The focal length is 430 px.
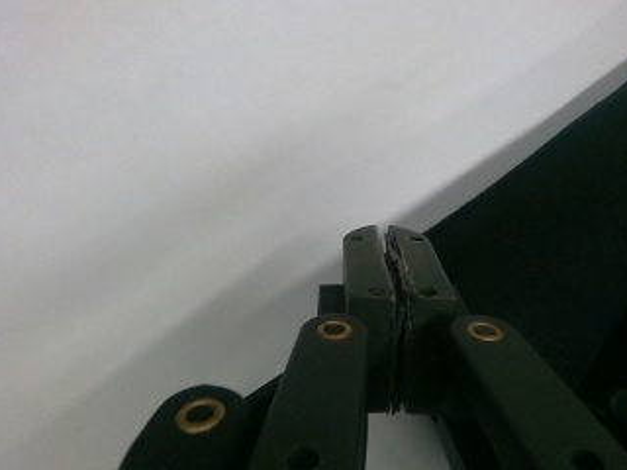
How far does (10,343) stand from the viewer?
14.6 centimetres

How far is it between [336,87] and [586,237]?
0.413ft

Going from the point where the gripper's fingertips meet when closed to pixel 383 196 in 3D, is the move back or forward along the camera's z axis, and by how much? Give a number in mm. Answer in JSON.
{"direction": "forward", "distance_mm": 58}

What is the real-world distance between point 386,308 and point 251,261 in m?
0.088

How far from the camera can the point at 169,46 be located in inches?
7.71

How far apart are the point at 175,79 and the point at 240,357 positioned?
4.82 inches

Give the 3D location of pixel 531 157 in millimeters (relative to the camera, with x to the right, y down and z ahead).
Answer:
(97, -34, 181)

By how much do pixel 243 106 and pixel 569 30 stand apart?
173 mm

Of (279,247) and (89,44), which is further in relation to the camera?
(89,44)

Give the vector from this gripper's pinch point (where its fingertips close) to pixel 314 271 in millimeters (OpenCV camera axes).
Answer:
(-17, 6, 45)

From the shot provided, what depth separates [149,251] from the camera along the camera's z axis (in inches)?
6.26

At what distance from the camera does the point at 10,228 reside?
16.1 centimetres

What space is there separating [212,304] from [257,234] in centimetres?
3.0

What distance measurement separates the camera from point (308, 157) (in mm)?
176

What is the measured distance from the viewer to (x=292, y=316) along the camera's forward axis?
0.496 feet

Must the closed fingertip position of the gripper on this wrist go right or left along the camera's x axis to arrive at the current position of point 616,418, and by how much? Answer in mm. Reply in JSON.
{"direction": "right", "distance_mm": 22}

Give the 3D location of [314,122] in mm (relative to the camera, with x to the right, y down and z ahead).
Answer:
(1, -48, 183)

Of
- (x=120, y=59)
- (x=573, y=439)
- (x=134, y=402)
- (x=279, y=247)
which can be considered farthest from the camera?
(x=120, y=59)

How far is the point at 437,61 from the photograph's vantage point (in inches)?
7.83

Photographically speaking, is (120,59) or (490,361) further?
(120,59)

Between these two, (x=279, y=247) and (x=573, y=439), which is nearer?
(x=573, y=439)

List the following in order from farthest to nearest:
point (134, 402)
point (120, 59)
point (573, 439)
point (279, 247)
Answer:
point (120, 59)
point (279, 247)
point (134, 402)
point (573, 439)

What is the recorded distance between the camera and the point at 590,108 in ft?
0.633

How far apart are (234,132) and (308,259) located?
0.064 metres

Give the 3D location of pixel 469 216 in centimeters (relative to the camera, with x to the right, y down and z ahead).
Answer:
(6.3, -0.8, 16.9)

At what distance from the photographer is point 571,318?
0.157 m

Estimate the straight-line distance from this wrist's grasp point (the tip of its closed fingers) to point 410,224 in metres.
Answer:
0.059
